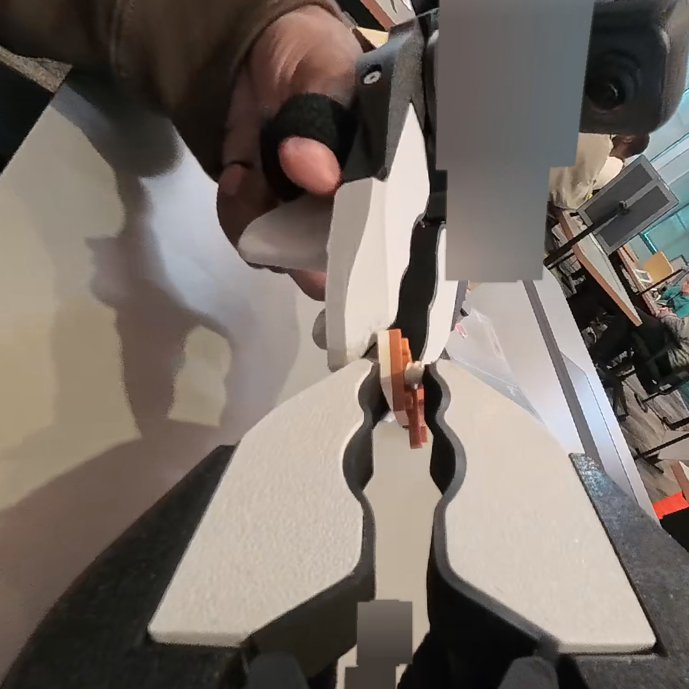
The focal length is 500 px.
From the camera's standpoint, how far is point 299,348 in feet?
0.99

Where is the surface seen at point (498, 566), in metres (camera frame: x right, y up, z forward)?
(0.023, -0.033, 0.068)

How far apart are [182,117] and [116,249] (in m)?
0.07

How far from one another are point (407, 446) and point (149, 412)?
167mm

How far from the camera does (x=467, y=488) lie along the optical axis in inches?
3.25

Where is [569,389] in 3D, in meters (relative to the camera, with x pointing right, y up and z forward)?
(0.310, -0.063, 0.645)

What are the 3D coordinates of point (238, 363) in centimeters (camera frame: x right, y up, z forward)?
(-5.2, -1.2, 26.3)

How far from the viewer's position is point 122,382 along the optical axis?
21.5 cm

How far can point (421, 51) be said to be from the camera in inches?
7.25

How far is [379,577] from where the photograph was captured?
24.3cm

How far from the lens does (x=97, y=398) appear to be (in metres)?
0.20

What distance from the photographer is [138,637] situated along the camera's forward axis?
6.3 centimetres

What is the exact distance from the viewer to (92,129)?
291mm

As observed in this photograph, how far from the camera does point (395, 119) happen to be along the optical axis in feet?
0.52

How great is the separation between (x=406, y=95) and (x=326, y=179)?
3.8 centimetres
